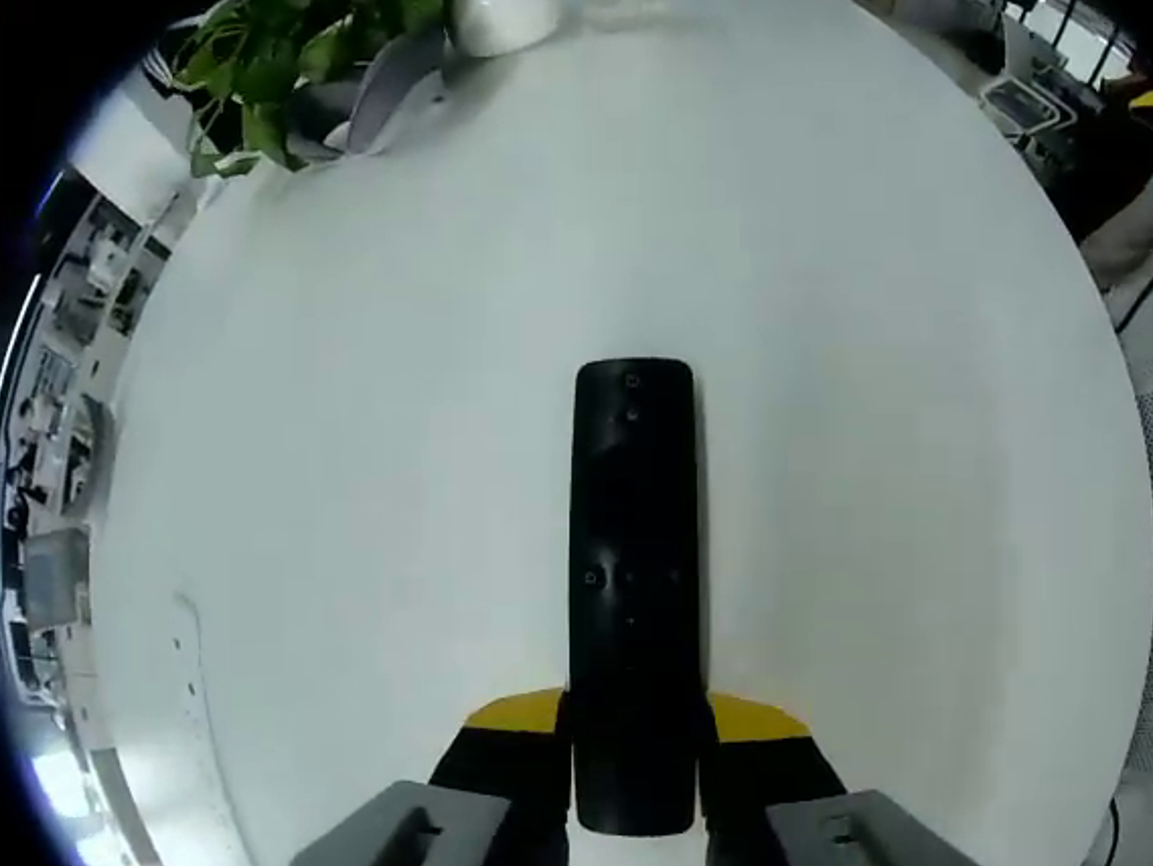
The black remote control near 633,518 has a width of 1.4 inches.
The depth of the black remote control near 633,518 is 4.5 inches.
